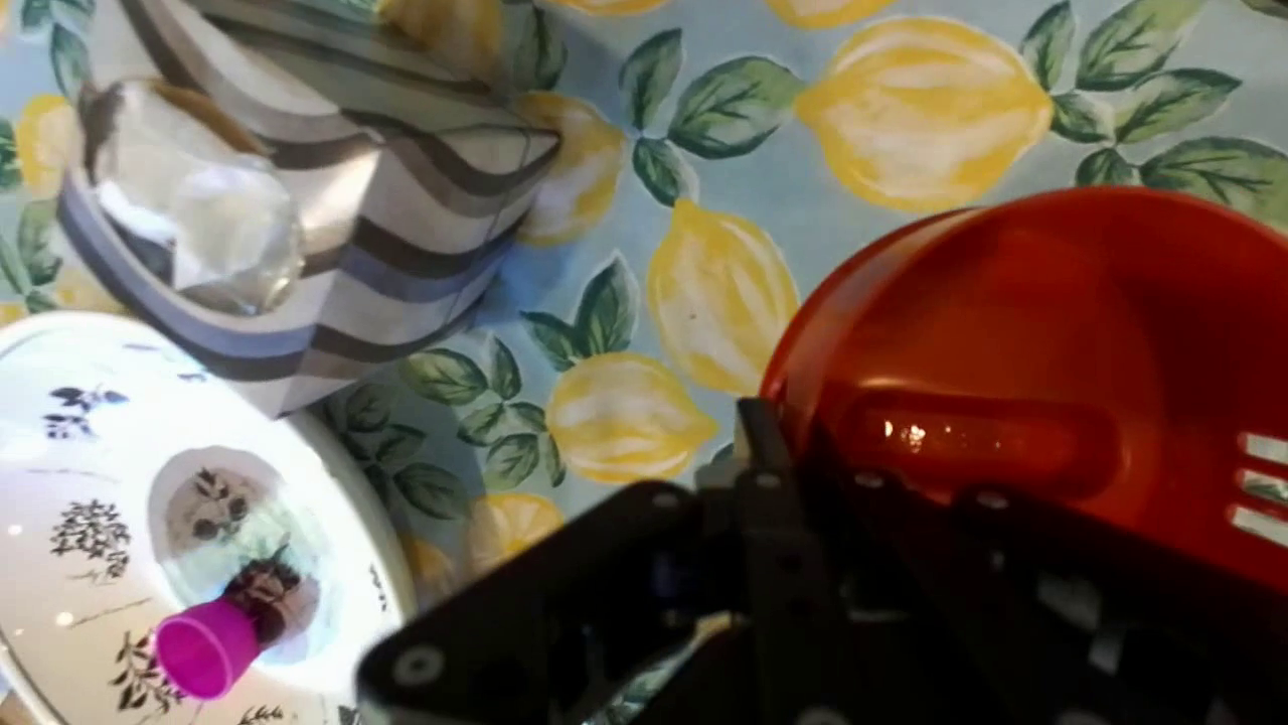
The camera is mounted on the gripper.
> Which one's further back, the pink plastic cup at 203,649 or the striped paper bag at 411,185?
the pink plastic cup
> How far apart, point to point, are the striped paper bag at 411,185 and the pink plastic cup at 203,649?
about 0.363 metres
